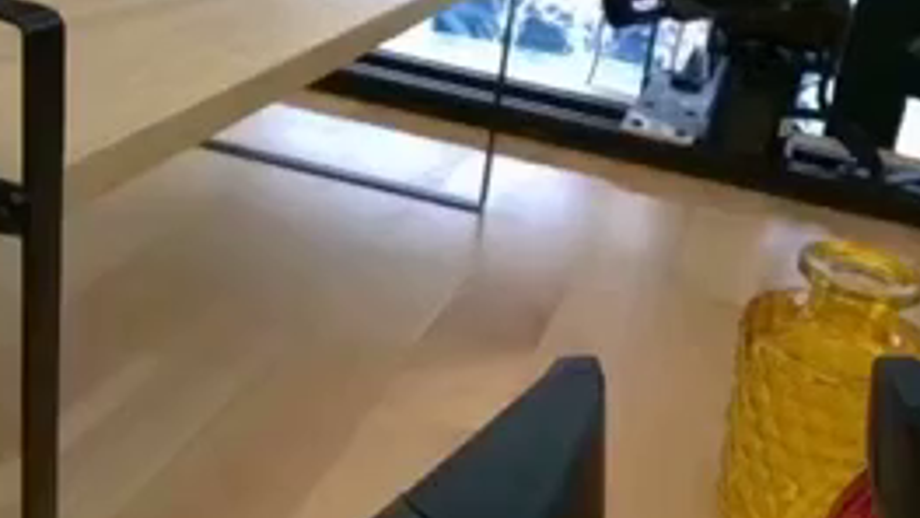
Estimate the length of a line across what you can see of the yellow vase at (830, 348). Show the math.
Actual size ≈ 11.0 cm
Edge pixels: (725, 515), (888, 258)
Size in pixels = √((888 - 725)² + (515 - 258)²) = 304 px
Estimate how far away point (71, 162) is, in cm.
22.9
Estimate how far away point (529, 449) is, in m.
0.082
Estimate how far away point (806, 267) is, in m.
0.382
